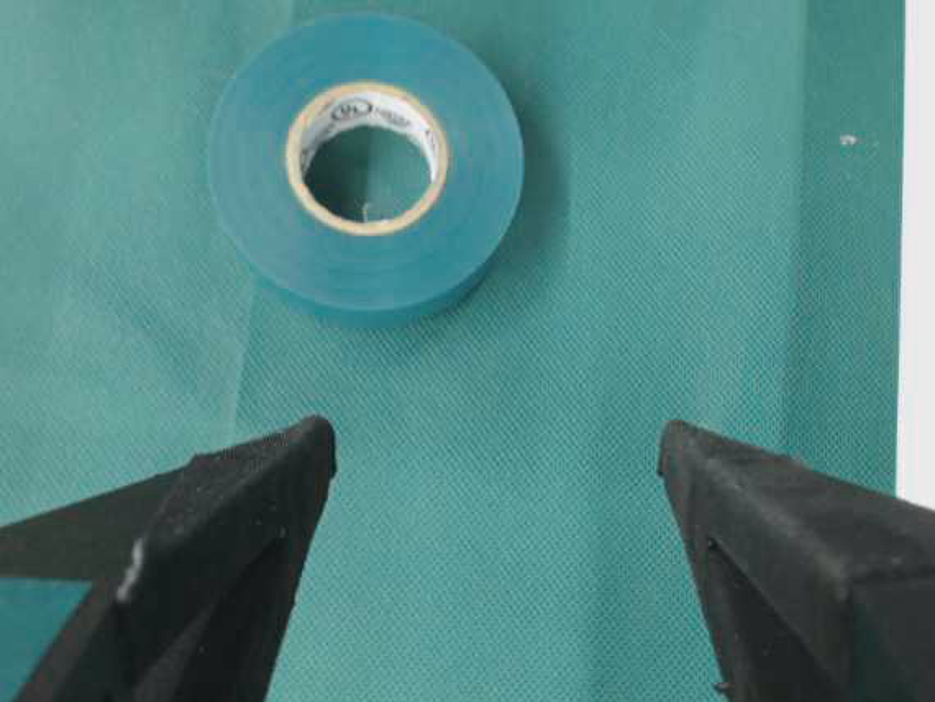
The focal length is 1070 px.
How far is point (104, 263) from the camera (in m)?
0.252
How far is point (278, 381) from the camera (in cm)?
25.2
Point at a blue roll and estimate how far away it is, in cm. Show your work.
Pixel: (340, 74)
Opposite edges: (223, 95), (502, 234)
Apparent span = √((502 − 223)² + (234 − 95)²) = 312 px
Actual span ≈ 7.2 cm
Distance from the camera = focal length × actual span / apparent span = 1070 × 7.2 / 312 = 24.7 cm
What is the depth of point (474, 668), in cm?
24.6
